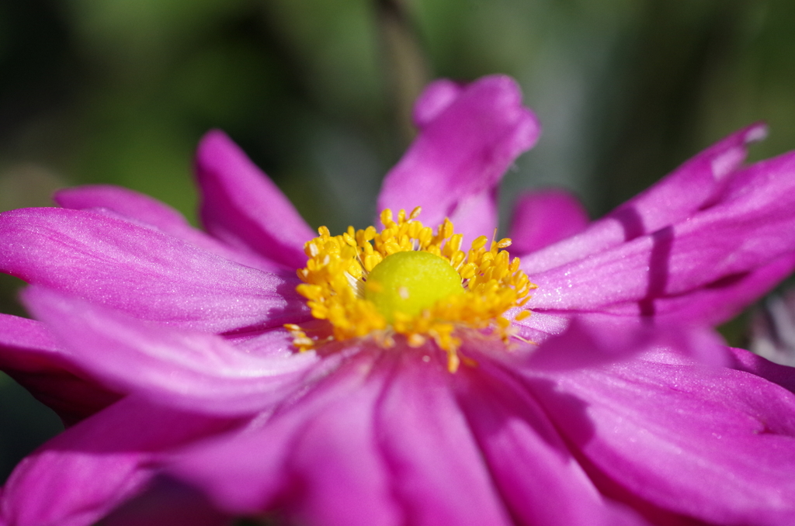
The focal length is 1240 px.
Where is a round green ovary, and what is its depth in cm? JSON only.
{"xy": [411, 283], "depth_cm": 10.1}
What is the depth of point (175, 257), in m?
0.101
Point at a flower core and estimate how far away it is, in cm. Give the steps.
Position in the image: (409, 285)
Edges: (300, 285), (533, 288)
Size in pixels = √((533 − 300)² + (288 − 285)²) = 233 px
Physical size ≈ 1.9 cm
Distance from the camera = focal length × physical size ÷ size in pixels = 1240 × 1.9 ÷ 233 = 10.1 cm
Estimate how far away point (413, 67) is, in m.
0.133
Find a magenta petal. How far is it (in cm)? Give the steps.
Position in the image: (167, 358)
Edges: (29, 307), (286, 393)
Size in pixels = √((286 − 29)² + (393 − 307)²) = 271 px
Physical size ≈ 1.9 cm
Distance from the camera = focal length × physical size ÷ size in pixels = 1240 × 1.9 ÷ 271 = 8.7 cm
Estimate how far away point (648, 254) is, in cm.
10.4
